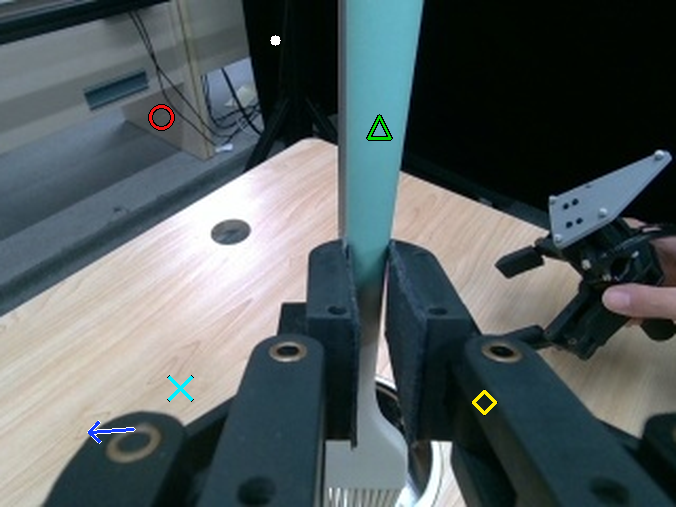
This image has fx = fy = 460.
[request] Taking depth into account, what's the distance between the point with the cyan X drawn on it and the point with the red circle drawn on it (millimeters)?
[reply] 1684
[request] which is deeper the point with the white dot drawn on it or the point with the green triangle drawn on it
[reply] point with the white dot drawn on it
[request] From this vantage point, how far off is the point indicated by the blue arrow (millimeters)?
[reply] 376
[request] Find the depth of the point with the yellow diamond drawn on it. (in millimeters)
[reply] 63
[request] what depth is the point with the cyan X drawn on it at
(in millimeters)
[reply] 409
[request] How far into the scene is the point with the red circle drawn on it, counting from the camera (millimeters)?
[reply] 1839
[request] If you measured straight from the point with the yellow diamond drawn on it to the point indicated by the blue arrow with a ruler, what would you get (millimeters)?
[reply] 409
